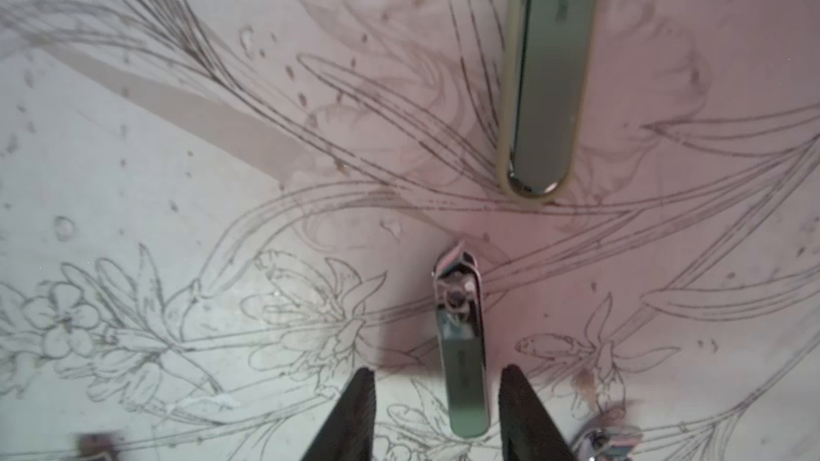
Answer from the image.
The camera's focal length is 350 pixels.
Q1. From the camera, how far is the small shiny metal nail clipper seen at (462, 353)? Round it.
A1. It's roughly 9 centimeters from the lens.

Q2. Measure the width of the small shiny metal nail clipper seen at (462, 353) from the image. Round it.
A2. Just about 1 centimeter.

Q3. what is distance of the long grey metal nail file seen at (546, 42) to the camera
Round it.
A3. Roughly 8 centimeters.

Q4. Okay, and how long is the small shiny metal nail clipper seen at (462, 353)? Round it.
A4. It's 5 centimeters long.

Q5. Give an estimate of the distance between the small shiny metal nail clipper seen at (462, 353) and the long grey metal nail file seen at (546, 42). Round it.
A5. Just about 7 centimeters.

